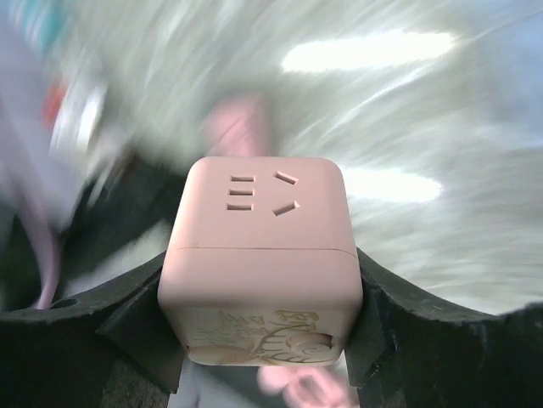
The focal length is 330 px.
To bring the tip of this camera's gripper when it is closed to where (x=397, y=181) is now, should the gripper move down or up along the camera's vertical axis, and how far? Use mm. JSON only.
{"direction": "up", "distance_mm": 36}

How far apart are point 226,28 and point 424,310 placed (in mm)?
334

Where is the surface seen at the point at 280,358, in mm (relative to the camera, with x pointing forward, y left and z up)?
(109, -1, -51)

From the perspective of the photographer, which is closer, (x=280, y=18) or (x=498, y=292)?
(x=498, y=292)

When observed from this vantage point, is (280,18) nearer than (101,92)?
Yes

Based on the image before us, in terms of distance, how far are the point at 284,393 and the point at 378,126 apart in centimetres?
38.2

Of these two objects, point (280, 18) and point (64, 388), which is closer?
point (64, 388)

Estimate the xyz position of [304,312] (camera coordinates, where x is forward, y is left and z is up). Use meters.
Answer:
(0.087, -0.007, -0.029)

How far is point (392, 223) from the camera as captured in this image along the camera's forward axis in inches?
11.31

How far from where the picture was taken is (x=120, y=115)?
494 mm

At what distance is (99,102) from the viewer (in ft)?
1.63

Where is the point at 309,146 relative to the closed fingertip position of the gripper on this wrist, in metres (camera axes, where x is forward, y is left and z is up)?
(0.164, -0.035, 0.071)

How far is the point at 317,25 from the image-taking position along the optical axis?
0.891ft

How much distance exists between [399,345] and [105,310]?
0.06m

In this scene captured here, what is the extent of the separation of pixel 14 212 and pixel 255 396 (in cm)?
42.9

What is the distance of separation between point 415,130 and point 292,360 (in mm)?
204

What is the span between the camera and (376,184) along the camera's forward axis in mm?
285

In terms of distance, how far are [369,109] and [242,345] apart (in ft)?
0.73

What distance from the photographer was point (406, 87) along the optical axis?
0.25 metres

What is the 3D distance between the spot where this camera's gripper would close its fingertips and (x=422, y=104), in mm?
172

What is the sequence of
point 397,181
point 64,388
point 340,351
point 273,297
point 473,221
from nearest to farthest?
point 64,388
point 273,297
point 340,351
point 473,221
point 397,181

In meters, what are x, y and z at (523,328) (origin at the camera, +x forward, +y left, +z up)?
(0.036, -0.027, -0.014)

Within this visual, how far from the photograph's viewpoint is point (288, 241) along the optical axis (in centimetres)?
9.4

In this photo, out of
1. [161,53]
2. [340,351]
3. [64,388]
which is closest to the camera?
[64,388]

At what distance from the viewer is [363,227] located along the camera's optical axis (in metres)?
0.30

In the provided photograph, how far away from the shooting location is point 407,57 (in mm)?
240

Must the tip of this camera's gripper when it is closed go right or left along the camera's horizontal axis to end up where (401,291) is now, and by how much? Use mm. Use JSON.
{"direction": "right", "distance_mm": 37}
